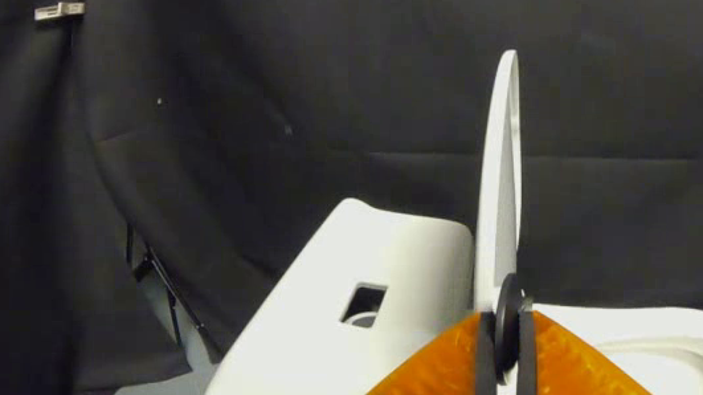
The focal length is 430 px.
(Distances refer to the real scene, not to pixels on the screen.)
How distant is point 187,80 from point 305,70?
259 millimetres

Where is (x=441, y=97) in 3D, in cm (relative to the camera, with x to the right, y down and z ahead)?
(14.2, -18.6, 67.8)

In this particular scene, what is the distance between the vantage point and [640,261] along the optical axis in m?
0.76

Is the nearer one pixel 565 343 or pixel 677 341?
pixel 565 343

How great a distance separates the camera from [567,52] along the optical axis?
59.2 cm

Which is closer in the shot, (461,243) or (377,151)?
(461,243)

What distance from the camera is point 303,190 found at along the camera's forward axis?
0.84m

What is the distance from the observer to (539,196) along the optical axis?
0.73 metres

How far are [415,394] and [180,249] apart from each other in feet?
3.29

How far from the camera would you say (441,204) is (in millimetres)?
782

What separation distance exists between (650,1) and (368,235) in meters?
0.60

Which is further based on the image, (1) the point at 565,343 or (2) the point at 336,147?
(2) the point at 336,147

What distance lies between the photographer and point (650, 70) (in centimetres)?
56.4

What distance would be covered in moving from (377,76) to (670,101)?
515 millimetres

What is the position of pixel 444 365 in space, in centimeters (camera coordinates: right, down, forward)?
(2.3, 5.6, 11.6)

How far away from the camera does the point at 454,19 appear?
0.61 meters

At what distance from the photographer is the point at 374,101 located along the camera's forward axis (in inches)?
27.81

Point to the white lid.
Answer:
(499, 183)
